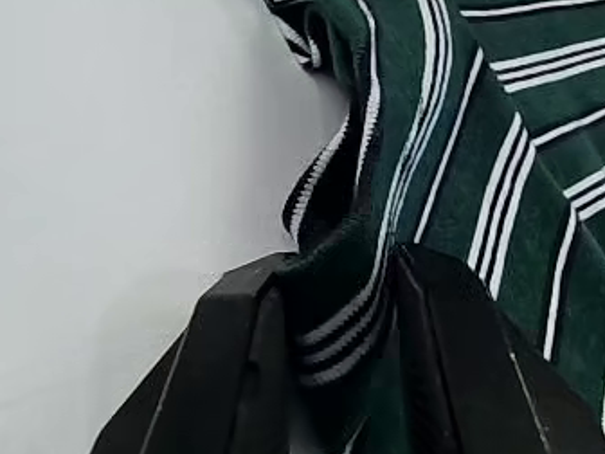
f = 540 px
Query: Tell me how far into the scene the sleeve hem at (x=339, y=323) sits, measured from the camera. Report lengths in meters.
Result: 0.086
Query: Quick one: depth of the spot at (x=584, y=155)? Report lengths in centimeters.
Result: 16.6
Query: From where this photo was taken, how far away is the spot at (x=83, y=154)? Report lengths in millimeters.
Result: 105
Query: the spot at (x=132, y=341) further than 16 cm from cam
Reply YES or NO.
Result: NO.
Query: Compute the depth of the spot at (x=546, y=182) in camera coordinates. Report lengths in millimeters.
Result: 132
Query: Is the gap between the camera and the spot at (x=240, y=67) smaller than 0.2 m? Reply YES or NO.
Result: YES.
